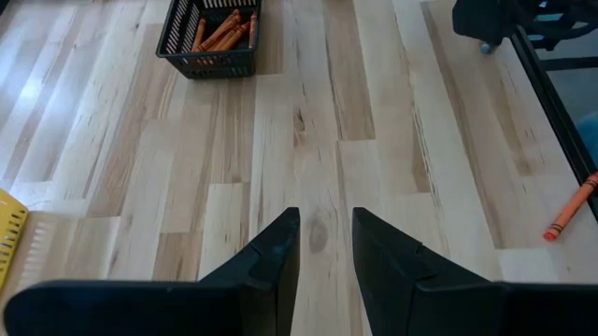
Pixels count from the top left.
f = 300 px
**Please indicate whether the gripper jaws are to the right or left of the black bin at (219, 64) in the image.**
Right.

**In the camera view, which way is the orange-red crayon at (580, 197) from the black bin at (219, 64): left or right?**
Right.

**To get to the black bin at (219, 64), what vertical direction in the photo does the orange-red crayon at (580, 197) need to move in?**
Up.

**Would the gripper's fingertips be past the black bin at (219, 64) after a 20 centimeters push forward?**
No.

